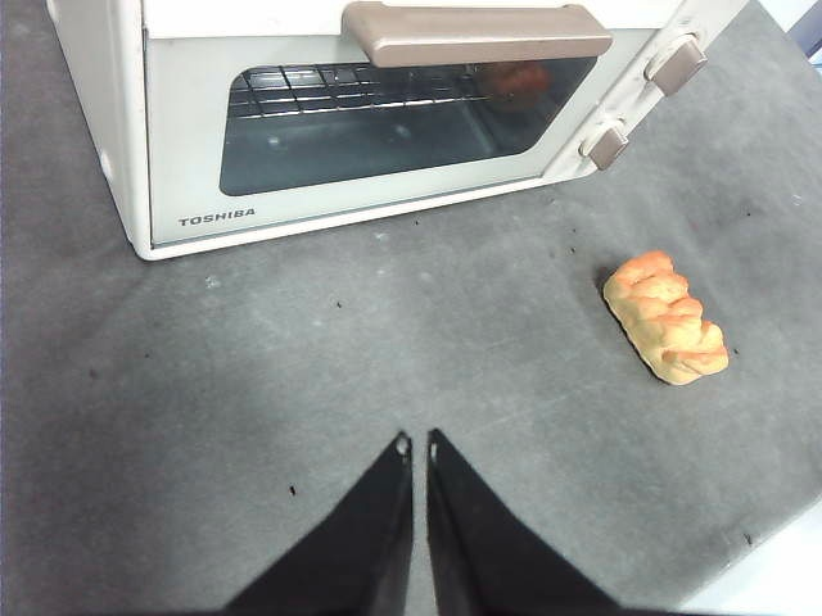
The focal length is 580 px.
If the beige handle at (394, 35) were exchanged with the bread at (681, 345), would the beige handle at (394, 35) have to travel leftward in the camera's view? no
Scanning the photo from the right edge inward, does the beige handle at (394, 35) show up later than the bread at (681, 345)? yes
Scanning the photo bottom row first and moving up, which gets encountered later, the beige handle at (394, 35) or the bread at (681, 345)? the beige handle
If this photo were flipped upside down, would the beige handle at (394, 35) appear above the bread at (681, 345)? no
